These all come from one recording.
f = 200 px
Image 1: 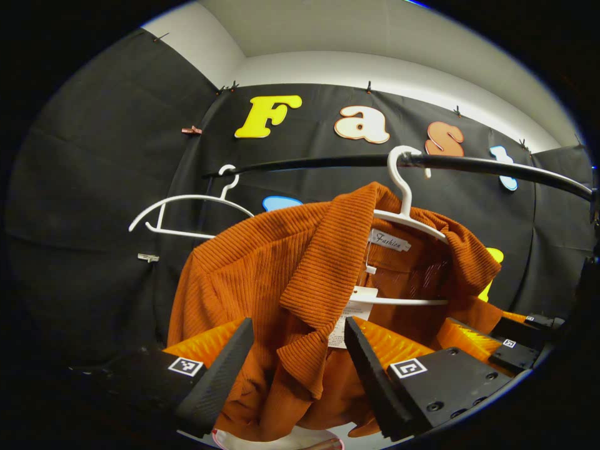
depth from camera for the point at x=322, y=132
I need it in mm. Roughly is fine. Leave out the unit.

755

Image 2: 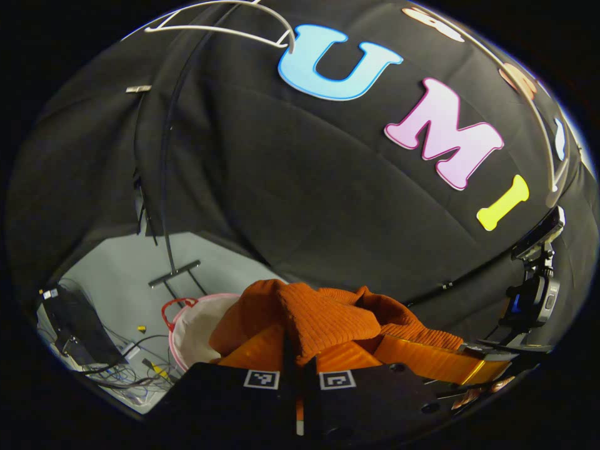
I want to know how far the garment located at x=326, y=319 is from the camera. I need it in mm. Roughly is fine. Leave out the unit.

106

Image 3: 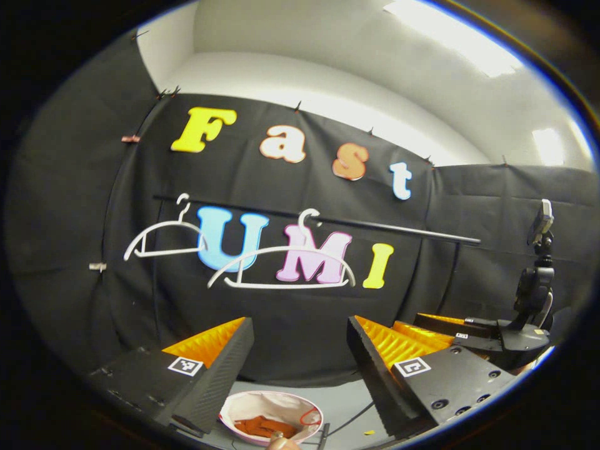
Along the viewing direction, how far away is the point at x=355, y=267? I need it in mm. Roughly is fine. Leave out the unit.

1002

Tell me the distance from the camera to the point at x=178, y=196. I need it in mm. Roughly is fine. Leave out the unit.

836

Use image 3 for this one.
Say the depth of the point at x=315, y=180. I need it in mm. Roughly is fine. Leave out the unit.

975

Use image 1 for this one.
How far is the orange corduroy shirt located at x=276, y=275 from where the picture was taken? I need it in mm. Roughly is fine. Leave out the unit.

163

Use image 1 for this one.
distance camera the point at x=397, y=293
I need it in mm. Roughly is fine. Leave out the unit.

199

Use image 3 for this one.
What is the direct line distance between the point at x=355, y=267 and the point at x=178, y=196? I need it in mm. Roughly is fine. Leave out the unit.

992

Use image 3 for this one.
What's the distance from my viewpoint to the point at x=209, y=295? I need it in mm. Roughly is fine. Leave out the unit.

848

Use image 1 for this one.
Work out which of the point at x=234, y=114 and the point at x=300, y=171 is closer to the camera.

point at x=300, y=171

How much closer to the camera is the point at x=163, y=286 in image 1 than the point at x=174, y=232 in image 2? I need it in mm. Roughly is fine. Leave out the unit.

218

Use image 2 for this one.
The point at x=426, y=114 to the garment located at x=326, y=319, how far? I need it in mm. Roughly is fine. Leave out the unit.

616

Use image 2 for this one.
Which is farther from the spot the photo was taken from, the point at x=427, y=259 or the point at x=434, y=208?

point at x=427, y=259

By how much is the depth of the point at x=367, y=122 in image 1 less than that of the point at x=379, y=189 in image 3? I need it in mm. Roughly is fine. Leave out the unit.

334

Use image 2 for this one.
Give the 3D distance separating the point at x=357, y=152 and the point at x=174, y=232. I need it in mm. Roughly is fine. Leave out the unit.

1054

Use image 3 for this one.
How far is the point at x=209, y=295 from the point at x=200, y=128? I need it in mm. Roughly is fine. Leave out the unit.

969

